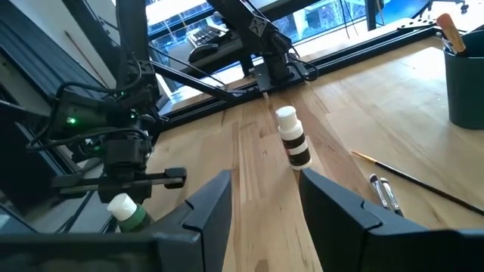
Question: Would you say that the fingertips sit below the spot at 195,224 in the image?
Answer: No.

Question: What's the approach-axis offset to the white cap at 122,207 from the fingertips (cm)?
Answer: Still 14.9 centimeters.

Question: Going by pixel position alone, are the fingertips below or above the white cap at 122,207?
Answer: The fingertips appear above the white cap at 122,207 in the camera image.

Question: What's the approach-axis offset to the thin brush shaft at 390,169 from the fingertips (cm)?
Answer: Still 18.5 centimeters.

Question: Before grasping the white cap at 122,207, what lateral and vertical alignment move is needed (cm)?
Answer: You'd go 16.2 centimeters to the left and 12.9 centimeters down.

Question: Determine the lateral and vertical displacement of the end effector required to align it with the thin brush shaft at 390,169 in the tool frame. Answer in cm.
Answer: In the gripper's frame, pointing the fingers straight at the thin brush shaft at 390,169 calls for a shift of 17.6 centimeters to the right and 9.7 centimeters down.

